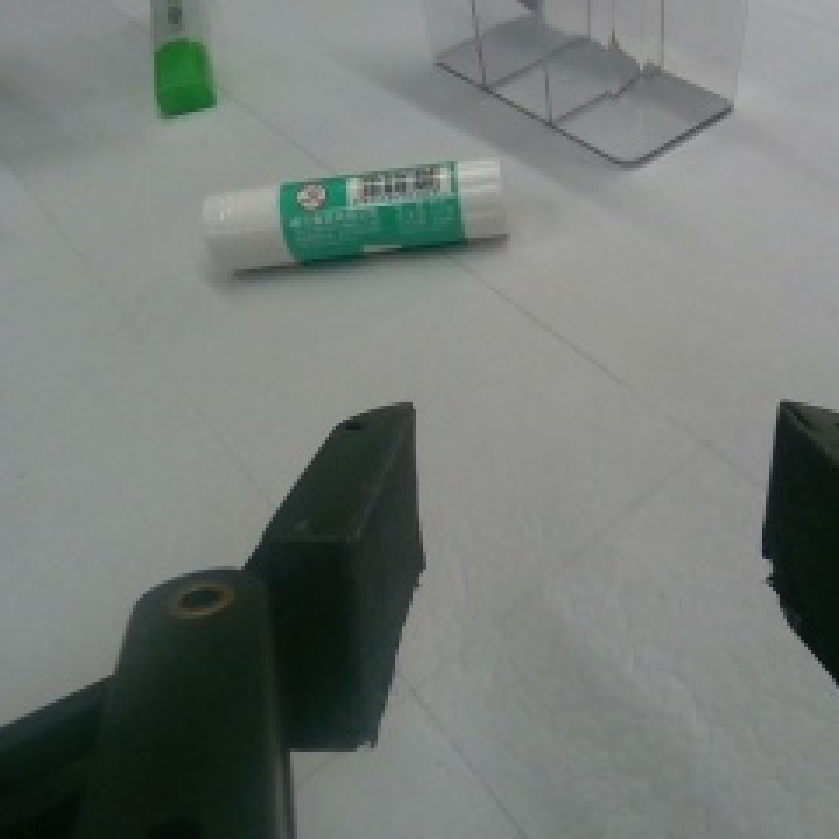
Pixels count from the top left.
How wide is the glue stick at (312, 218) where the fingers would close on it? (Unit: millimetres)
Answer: 25
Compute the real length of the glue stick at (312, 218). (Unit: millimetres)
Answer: 94
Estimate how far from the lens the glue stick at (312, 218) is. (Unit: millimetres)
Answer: 237
